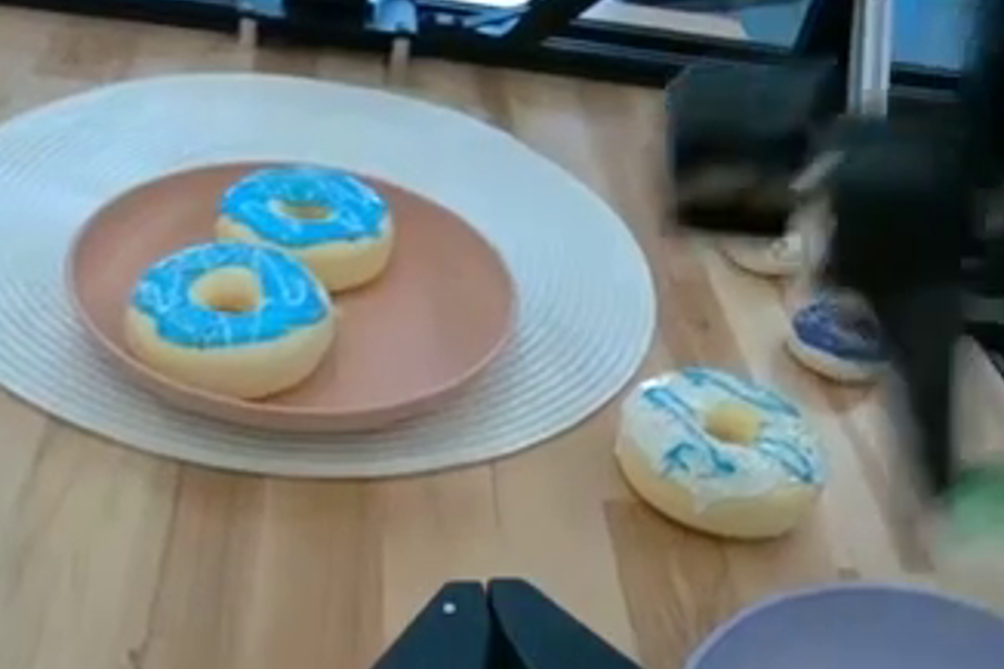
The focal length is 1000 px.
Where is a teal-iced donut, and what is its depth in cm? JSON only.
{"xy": [722, 448], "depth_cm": 38.3}
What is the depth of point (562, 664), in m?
0.08
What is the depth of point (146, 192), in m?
0.47
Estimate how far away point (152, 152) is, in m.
0.56
